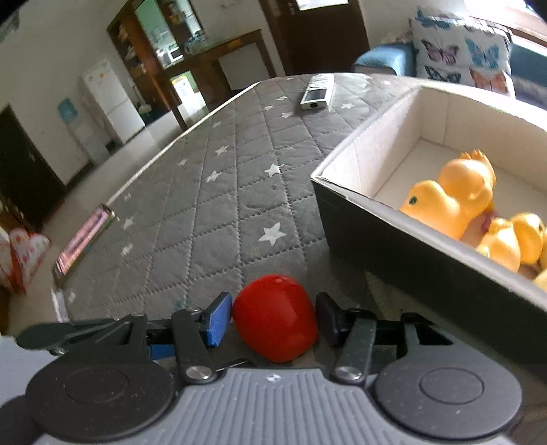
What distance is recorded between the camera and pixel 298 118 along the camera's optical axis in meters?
0.365

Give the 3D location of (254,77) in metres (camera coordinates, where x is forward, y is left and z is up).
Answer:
(2.277, 0.196, 1.652)

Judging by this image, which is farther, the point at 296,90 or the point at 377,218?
the point at 296,90

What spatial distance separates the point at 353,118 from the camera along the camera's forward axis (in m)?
0.319

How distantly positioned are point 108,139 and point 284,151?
4409 millimetres

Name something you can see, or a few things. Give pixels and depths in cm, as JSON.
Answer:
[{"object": "grey quilted mattress", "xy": [218, 219], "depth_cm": 26.4}, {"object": "dark cardboard box", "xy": [403, 249], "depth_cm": 11.6}, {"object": "phone", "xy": [83, 239], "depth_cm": 34.4}, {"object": "red rounded toy", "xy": [275, 317], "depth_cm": 13.3}, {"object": "white remote", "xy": [316, 92], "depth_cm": 38.4}]

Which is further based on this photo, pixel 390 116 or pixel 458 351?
pixel 390 116

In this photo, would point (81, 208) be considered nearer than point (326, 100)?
No

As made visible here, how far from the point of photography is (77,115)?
2795 mm

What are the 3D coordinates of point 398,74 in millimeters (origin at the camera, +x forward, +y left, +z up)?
(876, -567, 736)

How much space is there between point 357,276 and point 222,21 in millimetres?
2755

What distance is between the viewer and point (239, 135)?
388 millimetres

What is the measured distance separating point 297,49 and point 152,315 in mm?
2476

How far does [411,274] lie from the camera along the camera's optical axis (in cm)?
12.6

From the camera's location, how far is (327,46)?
1.702 metres

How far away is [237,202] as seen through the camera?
0.898ft

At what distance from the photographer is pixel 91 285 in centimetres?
27.4

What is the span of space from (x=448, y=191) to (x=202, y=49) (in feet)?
8.143
